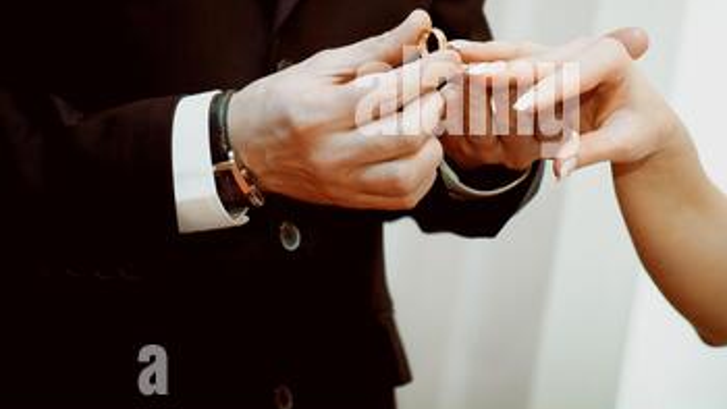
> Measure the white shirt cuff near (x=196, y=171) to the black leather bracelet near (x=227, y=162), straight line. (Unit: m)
0.019 meters.
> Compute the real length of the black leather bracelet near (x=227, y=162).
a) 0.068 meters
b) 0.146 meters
a) 0.068 meters
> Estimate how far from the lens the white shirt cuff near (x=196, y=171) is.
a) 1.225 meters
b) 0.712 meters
b) 0.712 meters
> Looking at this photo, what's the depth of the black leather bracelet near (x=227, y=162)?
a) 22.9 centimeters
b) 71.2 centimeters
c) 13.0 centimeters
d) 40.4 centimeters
b) 71.2 centimeters
